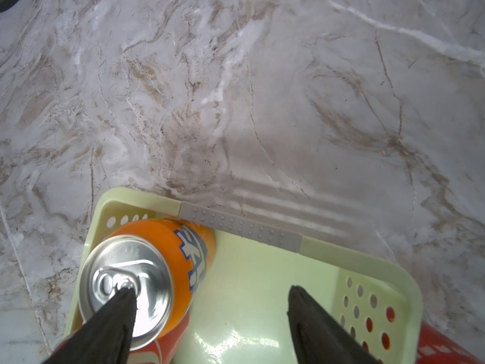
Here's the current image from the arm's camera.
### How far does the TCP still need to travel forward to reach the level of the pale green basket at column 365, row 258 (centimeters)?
2.3

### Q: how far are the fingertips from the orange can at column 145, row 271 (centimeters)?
3.9

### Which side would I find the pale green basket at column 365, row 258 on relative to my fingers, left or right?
right

